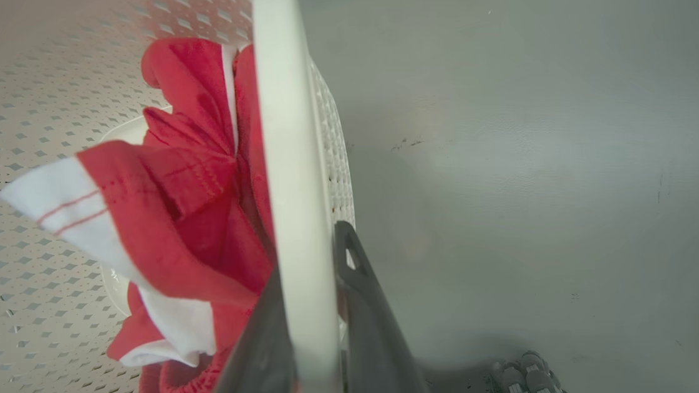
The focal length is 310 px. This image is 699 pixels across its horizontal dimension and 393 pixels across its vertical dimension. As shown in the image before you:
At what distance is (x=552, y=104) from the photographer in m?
0.32

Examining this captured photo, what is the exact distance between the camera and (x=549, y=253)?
32.3 centimetres

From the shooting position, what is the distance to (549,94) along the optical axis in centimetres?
31.5

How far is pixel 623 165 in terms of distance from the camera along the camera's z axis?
0.994 feet

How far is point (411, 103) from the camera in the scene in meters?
0.35

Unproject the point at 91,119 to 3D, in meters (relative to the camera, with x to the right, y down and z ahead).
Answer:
(-0.212, -0.063, 0.234)

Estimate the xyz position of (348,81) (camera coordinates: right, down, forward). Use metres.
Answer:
(-0.002, -0.133, 0.354)

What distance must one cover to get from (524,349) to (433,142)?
9.65 inches

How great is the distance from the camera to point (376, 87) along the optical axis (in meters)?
0.35

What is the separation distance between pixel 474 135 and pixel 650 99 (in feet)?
0.54

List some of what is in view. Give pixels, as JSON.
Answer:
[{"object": "perforated wall", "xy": [30, 67]}]

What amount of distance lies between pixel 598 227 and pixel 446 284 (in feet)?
0.53

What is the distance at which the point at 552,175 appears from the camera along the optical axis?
0.32 metres

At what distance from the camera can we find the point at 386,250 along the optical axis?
0.36m

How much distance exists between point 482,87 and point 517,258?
0.609 ft
